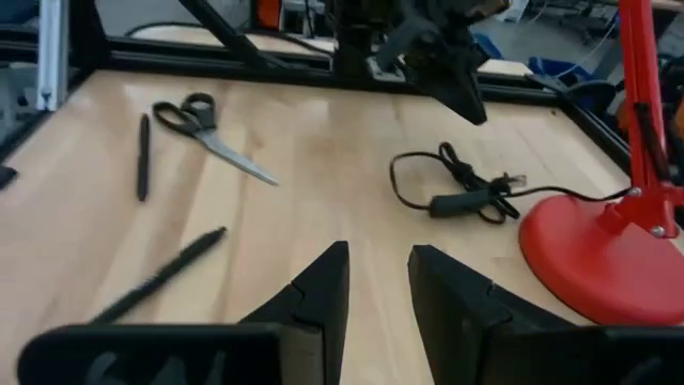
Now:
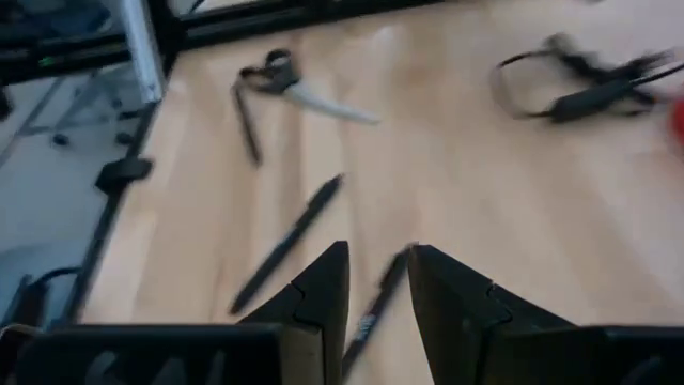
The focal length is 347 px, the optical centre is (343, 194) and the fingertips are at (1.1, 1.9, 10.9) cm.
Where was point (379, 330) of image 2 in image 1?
out of view
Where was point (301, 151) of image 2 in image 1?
[193, 196]
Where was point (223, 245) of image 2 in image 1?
[67, 282]
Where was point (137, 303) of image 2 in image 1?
out of view
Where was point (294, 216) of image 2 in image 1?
[161, 263]
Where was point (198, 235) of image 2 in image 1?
[39, 266]
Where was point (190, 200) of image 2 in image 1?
[47, 224]
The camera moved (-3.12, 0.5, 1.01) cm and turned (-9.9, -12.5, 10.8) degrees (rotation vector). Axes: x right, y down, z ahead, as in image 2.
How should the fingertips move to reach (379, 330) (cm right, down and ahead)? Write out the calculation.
In image 1: out of view, so can't triangulate
Estimated depth ≈ 23.2 cm
Right of the camera = (x − centre x) × depth / focal length = (379 − 343) × 23.2 / 347 = 2.4 cm
Down from the camera = (y − centre y) × depth / focal length = (330 − 194) × 23.2 / 347 = 9.1 cm
From the fingertips = (right, down, depth) − fingertips = (2.4, 9.1, 23.2) − (1.1, 1.9, 10.9) = (1.3, 7.2, 12.3) cm
Would closing now pinch that exact spot? no
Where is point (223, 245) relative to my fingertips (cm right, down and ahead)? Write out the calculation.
In image 1: (67, 282)
Lens distortion: small, but the point shifts too little to triangulate reliably
Estimated depth ≈ 29.0 cm
Right of the camera = (x − centre x) × depth / focal length = (223 − 343) × 29.0 / 347 = -10.0 cm
Down from the camera = (y − centre y) × depth / focal length = (245 − 194) × 29.0 / 347 = 4.3 cm
From the fingertips = (right, down, depth) − fingertips = (-10.0, 4.3, 29.0) − (1.1, 1.9, 10.9) = (-11.1, 2.4, 18.1) cm
Would closing now pinch that exact spot? no
